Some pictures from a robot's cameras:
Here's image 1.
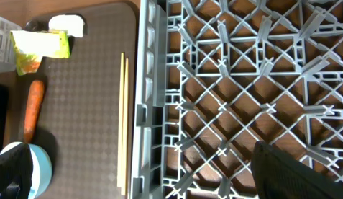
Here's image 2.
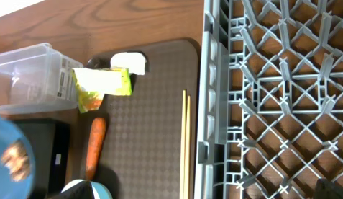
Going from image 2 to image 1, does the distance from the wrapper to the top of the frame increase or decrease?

decrease

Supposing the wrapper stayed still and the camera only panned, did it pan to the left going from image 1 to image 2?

yes

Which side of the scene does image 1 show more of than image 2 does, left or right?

right

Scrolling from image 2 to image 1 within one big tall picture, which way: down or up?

down

